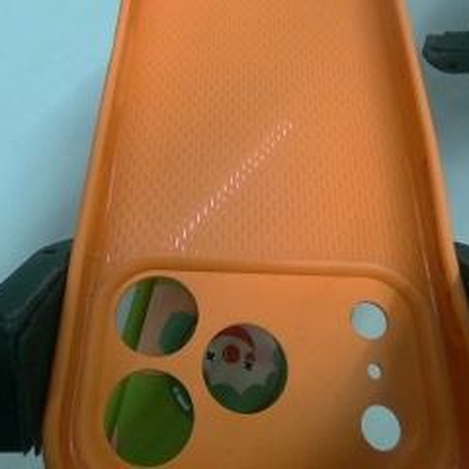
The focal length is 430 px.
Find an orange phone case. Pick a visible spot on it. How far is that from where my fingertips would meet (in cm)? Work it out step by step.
Where the fingertips would meet: at (255, 262), depth ≈ 11.4 cm
Orange phone case: at (266, 200), depth ≈ 8.8 cm
Ahead = object depth − fingertip depth = 8.8 − 11.4 = -2.6 cm
Right of the fingertips ≈ 0.0 cm
Down from the fingertips ≈ -1.5 cm
Distance = √(ahead² + right² + down²) = √((-2.6)² + 0.0² + (-1.5)²) = 3.0 cm
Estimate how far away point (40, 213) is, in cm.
16.8
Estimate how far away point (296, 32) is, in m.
0.107
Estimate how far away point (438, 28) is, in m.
0.213
